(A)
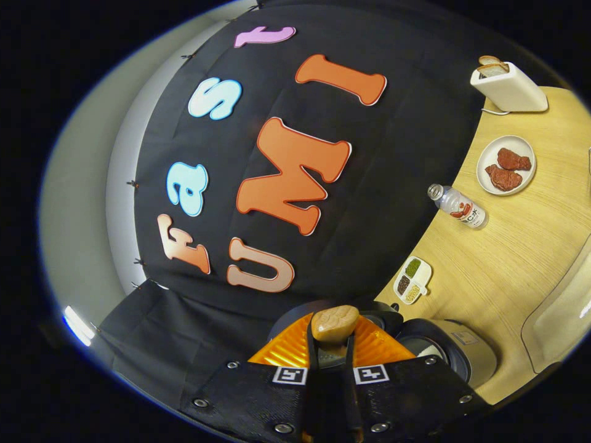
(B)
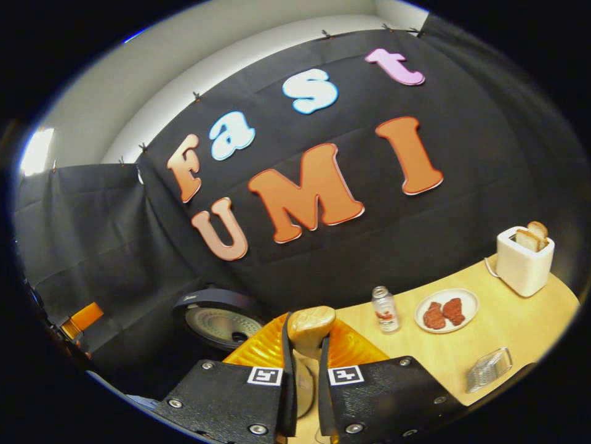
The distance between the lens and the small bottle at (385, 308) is 43.6 cm.
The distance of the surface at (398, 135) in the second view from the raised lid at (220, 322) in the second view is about 81.5 cm.
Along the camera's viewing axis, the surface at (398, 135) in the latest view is 55.9 cm out.
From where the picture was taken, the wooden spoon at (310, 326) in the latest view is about 10.0 cm away.
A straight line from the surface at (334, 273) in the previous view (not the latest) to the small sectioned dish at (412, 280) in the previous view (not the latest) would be 31.2 cm long.
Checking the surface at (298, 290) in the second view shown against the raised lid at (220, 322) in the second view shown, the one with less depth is the raised lid at (220, 322) in the second view shown.
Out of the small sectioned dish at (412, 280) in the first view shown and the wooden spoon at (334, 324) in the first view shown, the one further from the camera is the small sectioned dish.
